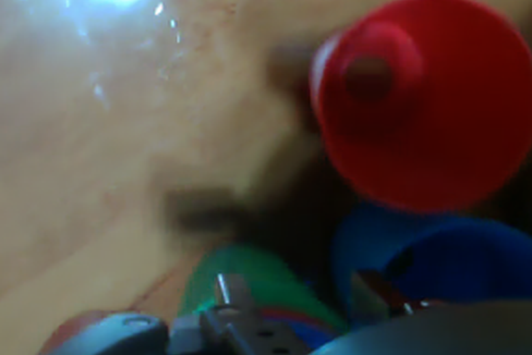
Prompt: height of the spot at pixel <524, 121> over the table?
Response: 8.5 centimeters

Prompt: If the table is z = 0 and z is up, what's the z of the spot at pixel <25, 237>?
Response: 0.0 centimeters

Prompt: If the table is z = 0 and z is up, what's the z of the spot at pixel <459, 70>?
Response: 3.8 centimeters

